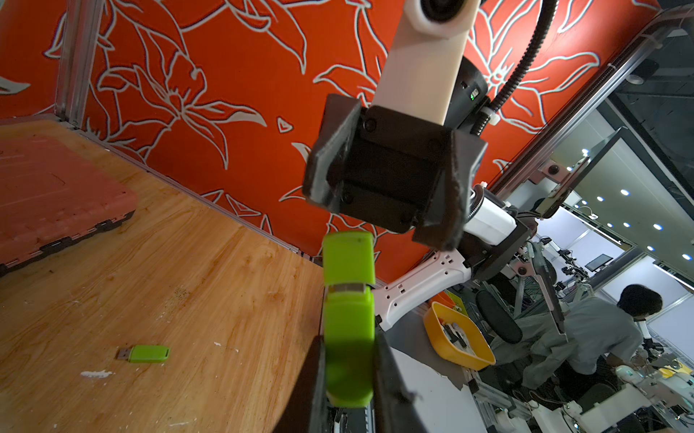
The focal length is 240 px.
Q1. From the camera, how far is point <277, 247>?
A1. around 662 millimetres

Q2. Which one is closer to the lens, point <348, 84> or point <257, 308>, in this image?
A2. point <257, 308>

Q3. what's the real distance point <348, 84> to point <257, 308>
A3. around 518 millimetres

